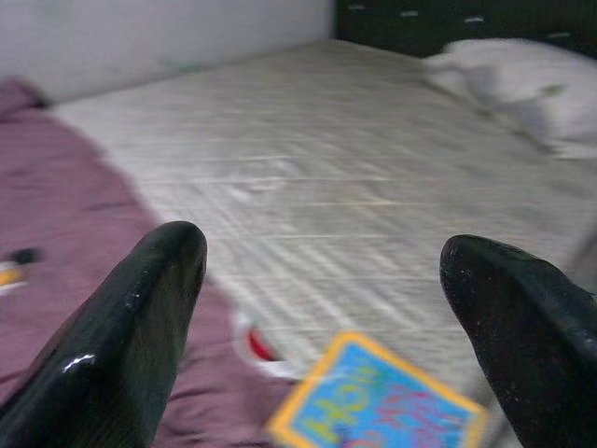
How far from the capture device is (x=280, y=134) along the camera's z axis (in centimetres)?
99.0

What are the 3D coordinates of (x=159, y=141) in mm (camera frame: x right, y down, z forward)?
(-365, -208, 965)

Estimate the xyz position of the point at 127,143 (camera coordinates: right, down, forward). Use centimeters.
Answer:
(-44.5, -20.3, 96.1)

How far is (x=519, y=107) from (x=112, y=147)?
3.402 ft

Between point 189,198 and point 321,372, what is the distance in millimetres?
467

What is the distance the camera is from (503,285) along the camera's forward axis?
0.075m

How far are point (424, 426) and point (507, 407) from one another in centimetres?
39.0

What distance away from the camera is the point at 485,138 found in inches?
38.61

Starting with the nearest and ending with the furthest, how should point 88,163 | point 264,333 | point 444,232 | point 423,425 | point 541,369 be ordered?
point 541,369 < point 423,425 < point 264,333 < point 444,232 < point 88,163

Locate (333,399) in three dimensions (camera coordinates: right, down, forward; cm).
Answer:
(3.4, 19.7, 42.3)

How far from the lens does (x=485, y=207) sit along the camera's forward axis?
73.8 cm

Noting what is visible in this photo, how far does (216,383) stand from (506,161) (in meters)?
0.818

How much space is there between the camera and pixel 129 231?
656 mm

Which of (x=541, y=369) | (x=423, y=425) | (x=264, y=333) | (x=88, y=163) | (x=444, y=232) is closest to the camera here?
(x=541, y=369)

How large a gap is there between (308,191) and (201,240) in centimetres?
68.8

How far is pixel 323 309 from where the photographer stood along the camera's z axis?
0.543 meters

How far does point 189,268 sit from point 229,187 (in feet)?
2.380

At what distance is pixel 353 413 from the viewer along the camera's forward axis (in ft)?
1.354

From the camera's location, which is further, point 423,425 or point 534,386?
point 423,425

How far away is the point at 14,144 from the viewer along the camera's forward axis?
2.888ft

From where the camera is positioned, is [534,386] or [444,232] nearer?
[534,386]

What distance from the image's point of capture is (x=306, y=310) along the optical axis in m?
0.542
